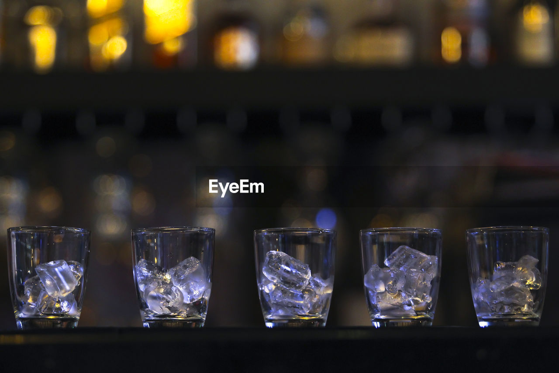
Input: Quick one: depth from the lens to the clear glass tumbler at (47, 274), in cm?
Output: It's roughly 89.6 cm from the lens.
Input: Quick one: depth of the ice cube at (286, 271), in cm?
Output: It's roughly 90.7 cm from the lens.
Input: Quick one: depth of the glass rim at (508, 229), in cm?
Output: It's roughly 91.4 cm from the lens.
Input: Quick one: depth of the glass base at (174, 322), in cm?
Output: It's roughly 89.6 cm from the lens.
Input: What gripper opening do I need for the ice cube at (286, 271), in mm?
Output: My estimate is 27 mm.
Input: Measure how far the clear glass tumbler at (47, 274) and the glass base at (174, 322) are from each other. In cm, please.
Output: Close to 11.8 cm.
